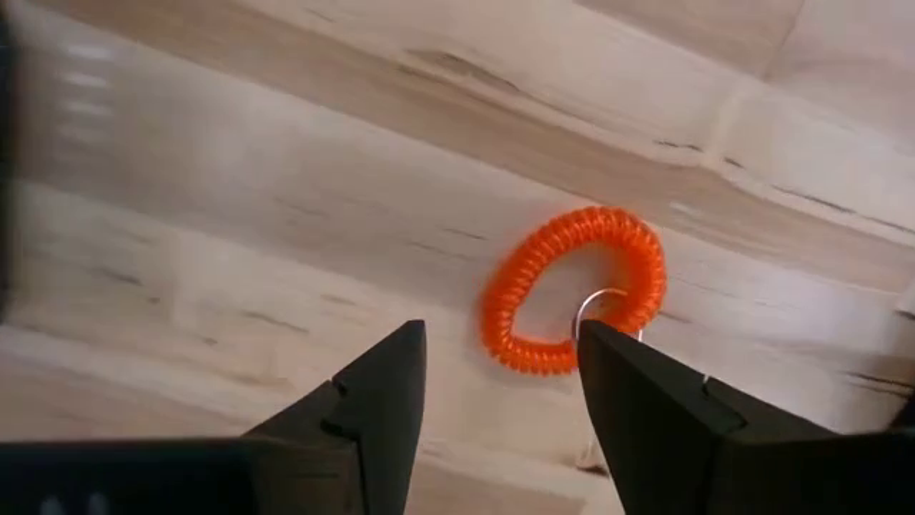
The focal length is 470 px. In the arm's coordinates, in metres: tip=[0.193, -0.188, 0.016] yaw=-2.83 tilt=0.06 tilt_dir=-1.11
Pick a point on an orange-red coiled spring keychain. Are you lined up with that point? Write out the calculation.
Orange-red coiled spring keychain: at (575, 291)
Where the gripper would land: (500, 295)
Error right in the image: about 0.023 m
Error up in the image: about 0.000 m
Image right, in the arm's axes = (cos(yaw), sin(yaw)) = (cos(-2.83), sin(-2.83)) = (-0.952, -0.307)
Image up, in the arm's axes = (-sin(yaw), cos(yaw)) = (0.307, -0.952)
Move = error right * image right + error up * image up = 0.023 * (-0.952, -0.307) + 0.000 * (0.307, -0.952) = (-0.022, -0.007) m
New position = tip + move = (0.193, -0.188) + (-0.022, -0.007) = (0.171, -0.195) m
Length of the move = sqrt((-0.022)^2 + (-0.007)^2) = 0.023 m
Lined up (within 0.02 m)? 0.023 >= 0.02, so no
